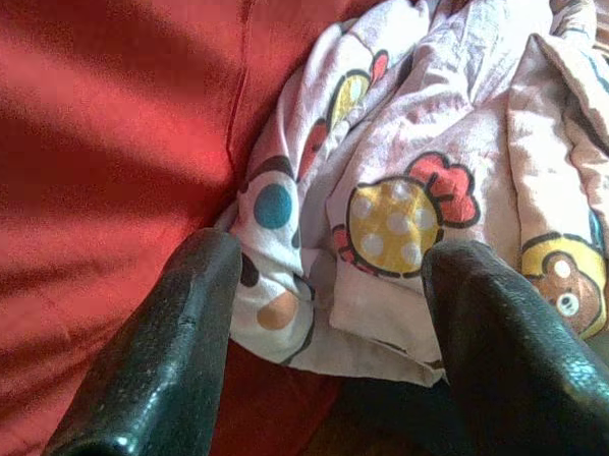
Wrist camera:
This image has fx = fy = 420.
<question>How long would a straight line from the surface at [119, 144] to the surface at [522, 206] be?</question>
<answer>Approximately 226 mm.</answer>
<question>the depth at the surface at [453, 369]?</question>
<answer>It's about 87 mm away.</answer>
<question>How far back from the lens is the surface at [119, 144]?</question>
<answer>The camera is 155 mm from the surface at [119, 144].</answer>
<question>Please report the distance between the lens and the surface at [134, 14].</question>
<answer>It's about 132 mm away.</answer>
<question>The surface at [522, 206] is how far from the camera?</question>
<answer>Depth: 251 mm.</answer>
<question>How far into the scene is the surface at [422, 163], counting from the camera?</question>
<answer>Looks like 278 mm.</answer>
<question>Please tell me the depth of the surface at [85, 389] as seen from the camera.</question>
<answer>Approximately 57 mm.</answer>
<question>So how far away from us is the surface at [144, 322] in this picture?</question>
<answer>64 mm from the camera.</answer>
